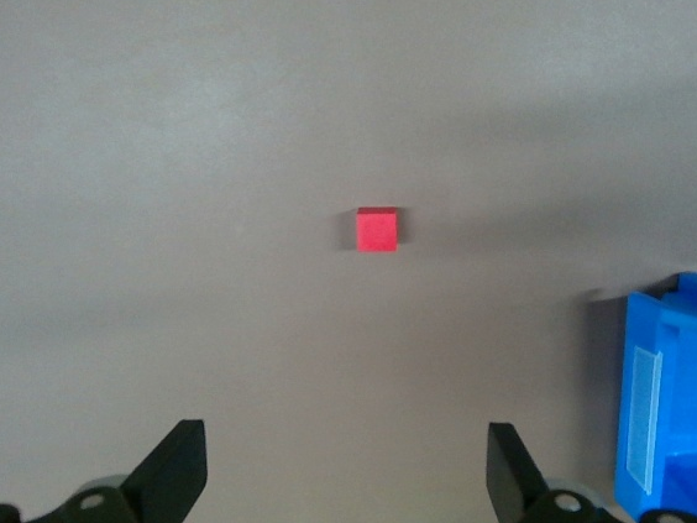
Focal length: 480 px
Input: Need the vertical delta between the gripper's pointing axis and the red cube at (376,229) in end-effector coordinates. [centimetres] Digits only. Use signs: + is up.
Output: +7.6
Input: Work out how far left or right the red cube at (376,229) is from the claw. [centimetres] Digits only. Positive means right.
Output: +0.7
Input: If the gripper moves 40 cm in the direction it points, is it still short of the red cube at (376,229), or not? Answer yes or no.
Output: No
